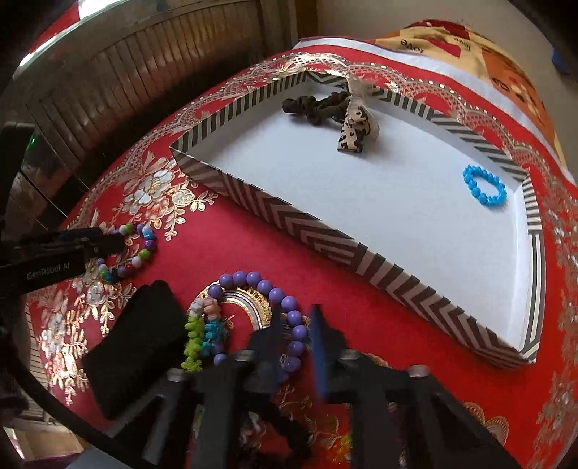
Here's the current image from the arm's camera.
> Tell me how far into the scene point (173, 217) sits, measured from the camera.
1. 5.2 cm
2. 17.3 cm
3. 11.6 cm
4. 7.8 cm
2. 17.3 cm
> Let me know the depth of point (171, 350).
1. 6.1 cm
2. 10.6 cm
2. 10.6 cm
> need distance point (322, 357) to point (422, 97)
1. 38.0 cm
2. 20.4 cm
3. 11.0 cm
1. 38.0 cm
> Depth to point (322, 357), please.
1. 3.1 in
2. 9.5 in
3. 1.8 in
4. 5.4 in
1. 3.1 in
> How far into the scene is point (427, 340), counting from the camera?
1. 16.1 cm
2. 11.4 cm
2. 11.4 cm
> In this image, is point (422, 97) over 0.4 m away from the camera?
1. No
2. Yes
1. No
